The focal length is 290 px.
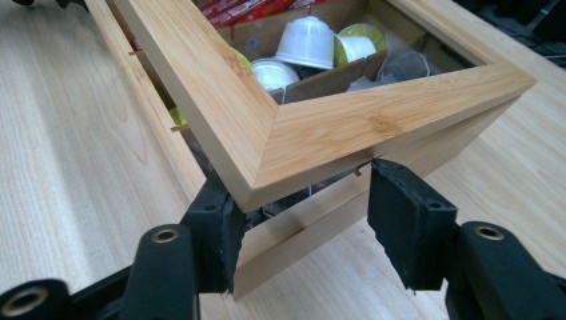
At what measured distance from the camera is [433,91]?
144 millimetres

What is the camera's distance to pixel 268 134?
8.5 cm

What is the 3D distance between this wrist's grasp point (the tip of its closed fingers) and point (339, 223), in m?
0.07

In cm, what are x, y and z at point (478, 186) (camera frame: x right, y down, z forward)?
(16.8, 2.1, 24.5)

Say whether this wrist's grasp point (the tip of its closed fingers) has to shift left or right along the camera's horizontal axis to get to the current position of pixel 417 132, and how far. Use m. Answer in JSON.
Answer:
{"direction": "right", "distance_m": 0.045}

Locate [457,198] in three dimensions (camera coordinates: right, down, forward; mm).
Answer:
(144, 30, 236)

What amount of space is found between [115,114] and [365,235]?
0.23 m

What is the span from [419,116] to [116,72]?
0.883 ft

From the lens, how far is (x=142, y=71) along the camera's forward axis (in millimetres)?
172

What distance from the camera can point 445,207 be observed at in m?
0.07

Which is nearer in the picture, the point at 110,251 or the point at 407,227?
the point at 407,227

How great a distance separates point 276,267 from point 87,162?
16.4 centimetres

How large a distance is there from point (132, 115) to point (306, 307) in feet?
0.67

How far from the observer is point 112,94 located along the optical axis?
25.6 centimetres

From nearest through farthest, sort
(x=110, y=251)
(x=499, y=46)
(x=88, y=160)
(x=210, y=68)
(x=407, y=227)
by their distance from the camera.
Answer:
(x=407, y=227) < (x=210, y=68) < (x=110, y=251) < (x=88, y=160) < (x=499, y=46)

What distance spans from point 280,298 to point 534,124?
31.0cm

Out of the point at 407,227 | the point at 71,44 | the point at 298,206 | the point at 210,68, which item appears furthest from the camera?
the point at 71,44

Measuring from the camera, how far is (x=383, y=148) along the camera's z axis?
0.333ft

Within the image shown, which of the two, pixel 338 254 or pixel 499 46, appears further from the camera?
pixel 499 46

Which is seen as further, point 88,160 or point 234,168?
point 88,160

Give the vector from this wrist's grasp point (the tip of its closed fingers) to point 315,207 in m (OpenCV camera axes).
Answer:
(0.007, 0.014, 0.024)

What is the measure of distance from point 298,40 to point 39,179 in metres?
0.21

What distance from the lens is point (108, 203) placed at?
201 mm

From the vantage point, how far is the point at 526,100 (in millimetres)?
315

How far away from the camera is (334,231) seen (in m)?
0.18

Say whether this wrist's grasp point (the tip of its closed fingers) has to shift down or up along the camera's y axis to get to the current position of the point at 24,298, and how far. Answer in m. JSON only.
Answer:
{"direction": "down", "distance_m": 0.016}

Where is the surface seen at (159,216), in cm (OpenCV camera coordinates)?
(-8.5, 3.9, 20.0)
